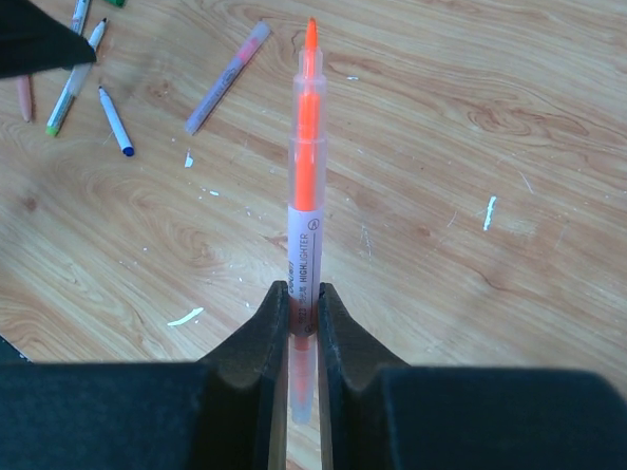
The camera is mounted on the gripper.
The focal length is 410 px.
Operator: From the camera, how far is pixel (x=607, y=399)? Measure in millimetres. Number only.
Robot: 33
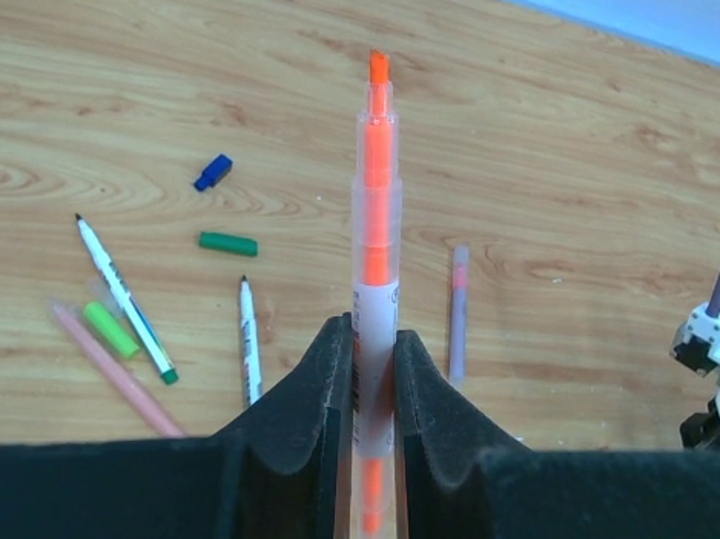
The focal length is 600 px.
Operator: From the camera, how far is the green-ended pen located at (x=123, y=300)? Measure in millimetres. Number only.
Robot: 395
